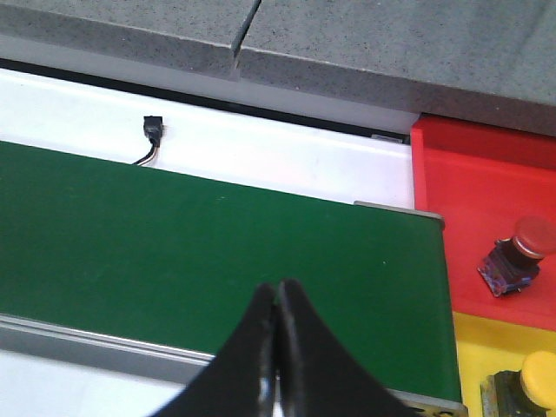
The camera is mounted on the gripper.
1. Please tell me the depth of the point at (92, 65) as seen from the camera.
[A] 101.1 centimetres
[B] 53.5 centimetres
B
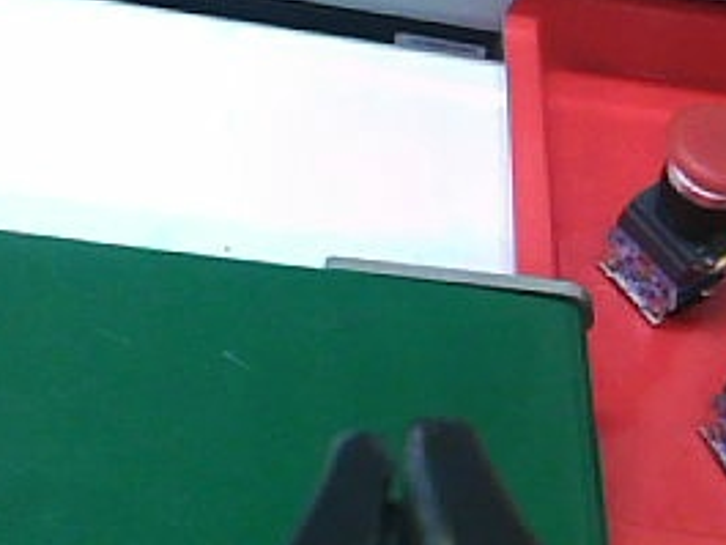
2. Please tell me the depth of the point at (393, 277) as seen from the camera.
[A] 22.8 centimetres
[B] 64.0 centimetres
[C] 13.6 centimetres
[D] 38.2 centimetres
D
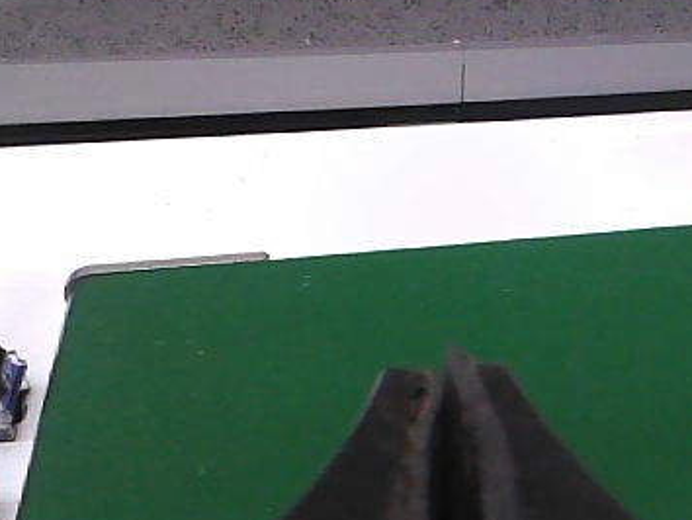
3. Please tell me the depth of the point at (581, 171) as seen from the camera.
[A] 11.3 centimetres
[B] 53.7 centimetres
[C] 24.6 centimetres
B
